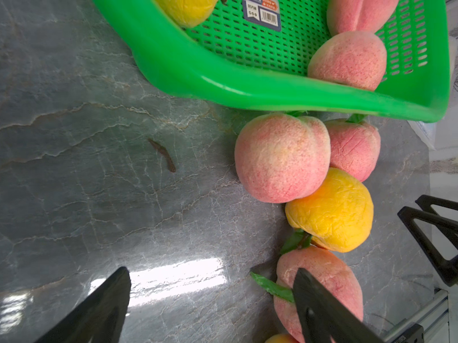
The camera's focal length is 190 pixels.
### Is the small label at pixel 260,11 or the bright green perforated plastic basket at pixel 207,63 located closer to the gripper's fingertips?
The bright green perforated plastic basket

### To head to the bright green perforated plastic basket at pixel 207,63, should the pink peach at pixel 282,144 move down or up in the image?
Up

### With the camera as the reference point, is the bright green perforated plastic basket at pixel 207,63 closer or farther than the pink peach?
Closer

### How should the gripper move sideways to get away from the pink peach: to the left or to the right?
Left

